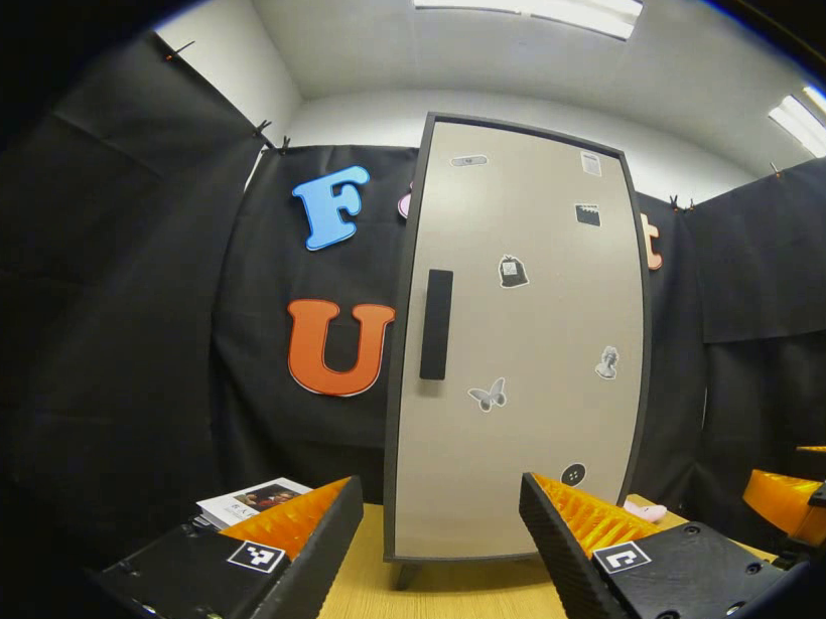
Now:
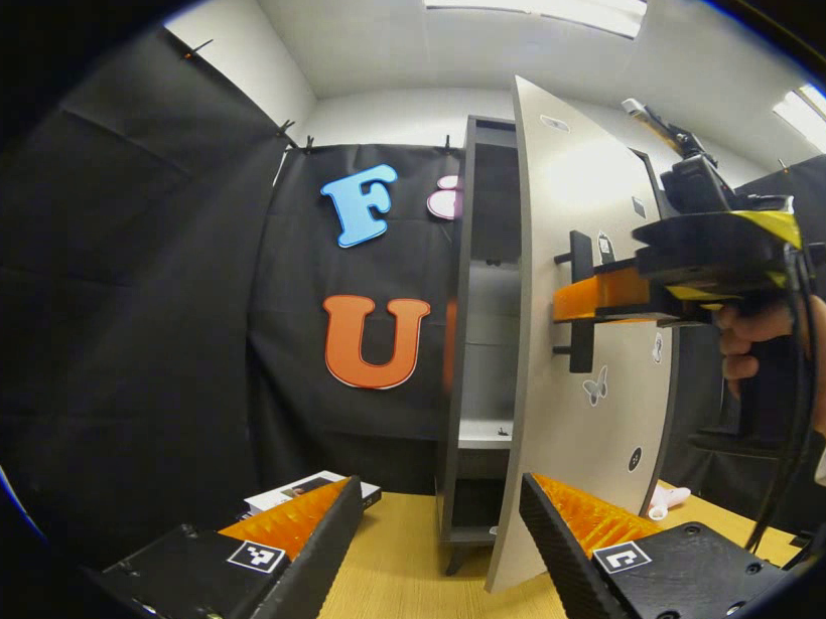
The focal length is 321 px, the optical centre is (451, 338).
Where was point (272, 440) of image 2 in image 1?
[236, 445]
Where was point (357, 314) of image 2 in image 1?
[321, 319]
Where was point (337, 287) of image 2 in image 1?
[303, 291]
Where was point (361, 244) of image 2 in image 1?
[329, 247]
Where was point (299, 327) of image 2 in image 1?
[264, 331]
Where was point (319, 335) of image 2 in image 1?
[283, 340]
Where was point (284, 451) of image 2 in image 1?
[248, 457]
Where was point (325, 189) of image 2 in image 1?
[297, 191]
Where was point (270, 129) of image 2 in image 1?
[246, 129]
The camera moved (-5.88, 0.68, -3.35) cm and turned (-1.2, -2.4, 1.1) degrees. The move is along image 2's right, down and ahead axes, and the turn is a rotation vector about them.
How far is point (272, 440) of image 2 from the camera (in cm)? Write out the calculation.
Match in image 1: (236, 445)
Lens distortion: too large to triangulate
Depth by eye ~ 82.6 cm
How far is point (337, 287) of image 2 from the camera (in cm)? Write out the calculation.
Match in image 1: (303, 291)
Lens distortion: too large to triangulate
Depth by eye ~ 89.1 cm
